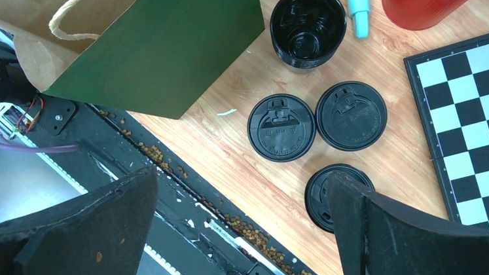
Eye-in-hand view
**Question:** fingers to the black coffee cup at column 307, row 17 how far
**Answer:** 30.7cm

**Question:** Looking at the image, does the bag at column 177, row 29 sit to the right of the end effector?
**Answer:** no

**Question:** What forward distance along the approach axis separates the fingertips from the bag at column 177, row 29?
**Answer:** 17.5cm

